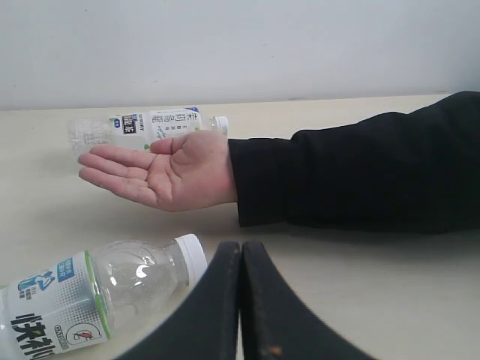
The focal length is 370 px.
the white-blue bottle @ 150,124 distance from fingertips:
0.398 m
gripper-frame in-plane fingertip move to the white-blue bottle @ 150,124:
left by 0.114 m; down by 0.046 m
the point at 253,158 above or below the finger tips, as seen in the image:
above
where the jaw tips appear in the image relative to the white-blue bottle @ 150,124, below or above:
below
